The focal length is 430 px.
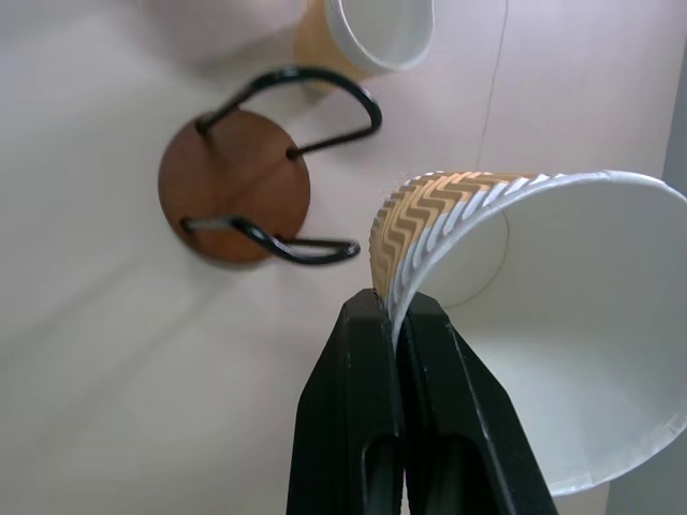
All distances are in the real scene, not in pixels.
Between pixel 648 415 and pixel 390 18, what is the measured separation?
27.7 centimetres

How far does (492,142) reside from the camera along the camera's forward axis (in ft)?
1.472

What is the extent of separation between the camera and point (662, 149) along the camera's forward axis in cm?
68.2

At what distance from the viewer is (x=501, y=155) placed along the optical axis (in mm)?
459

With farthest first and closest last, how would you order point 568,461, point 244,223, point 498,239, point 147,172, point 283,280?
point 283,280 → point 147,172 → point 244,223 → point 498,239 → point 568,461

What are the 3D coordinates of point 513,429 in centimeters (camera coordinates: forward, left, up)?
(6.0, -2.5, -2.5)

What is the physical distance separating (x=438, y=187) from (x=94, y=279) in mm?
235

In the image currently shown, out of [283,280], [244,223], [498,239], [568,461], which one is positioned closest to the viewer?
[568,461]

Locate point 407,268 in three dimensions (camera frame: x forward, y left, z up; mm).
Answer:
(76, -12, -2)

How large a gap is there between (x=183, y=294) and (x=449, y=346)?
0.803 feet

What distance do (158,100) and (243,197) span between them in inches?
3.20

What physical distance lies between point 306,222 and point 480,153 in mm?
221

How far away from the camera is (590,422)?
103 mm

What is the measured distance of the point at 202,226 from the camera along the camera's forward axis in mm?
266

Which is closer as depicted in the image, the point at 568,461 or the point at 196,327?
the point at 568,461

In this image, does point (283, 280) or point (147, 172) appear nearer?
point (147, 172)

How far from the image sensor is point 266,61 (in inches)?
12.10

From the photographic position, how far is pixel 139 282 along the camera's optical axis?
0.265 meters

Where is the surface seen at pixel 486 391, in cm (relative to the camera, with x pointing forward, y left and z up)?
(6.4, -2.2, -2.0)

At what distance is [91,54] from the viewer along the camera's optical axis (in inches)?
9.73

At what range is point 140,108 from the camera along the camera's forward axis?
10.35 inches

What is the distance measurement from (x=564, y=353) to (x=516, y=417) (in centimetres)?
6.7

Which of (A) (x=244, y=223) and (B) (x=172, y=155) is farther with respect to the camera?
(B) (x=172, y=155)
